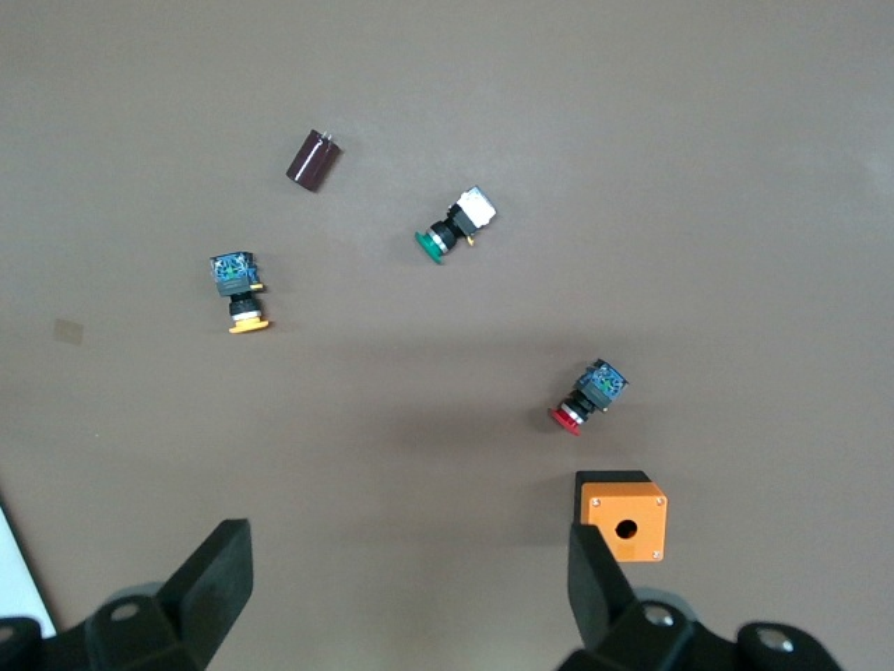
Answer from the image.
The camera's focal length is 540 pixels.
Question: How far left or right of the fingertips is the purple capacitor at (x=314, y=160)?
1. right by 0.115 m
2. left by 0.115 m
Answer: 2

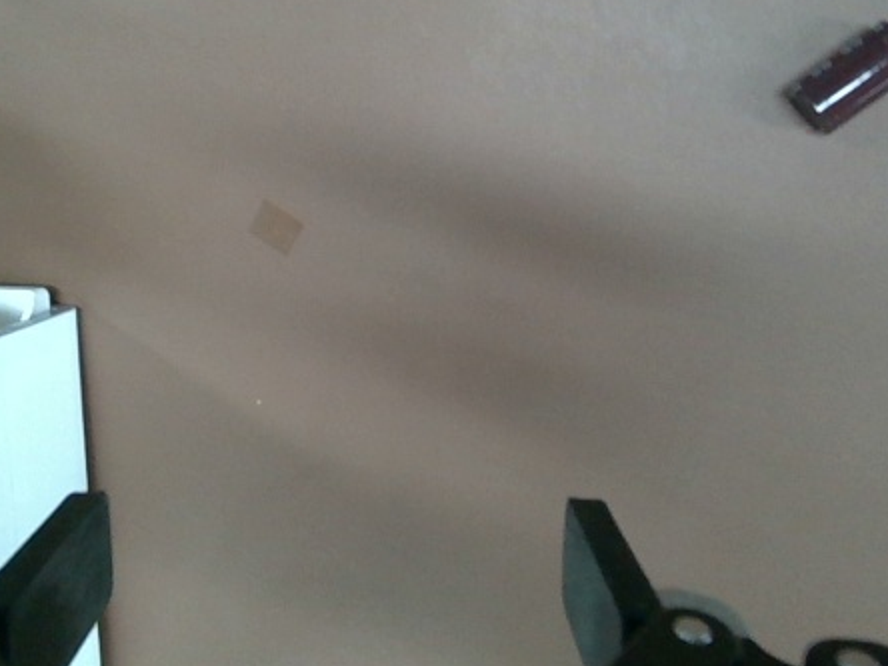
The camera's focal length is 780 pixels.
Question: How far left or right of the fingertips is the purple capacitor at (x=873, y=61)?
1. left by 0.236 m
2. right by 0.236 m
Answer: 2

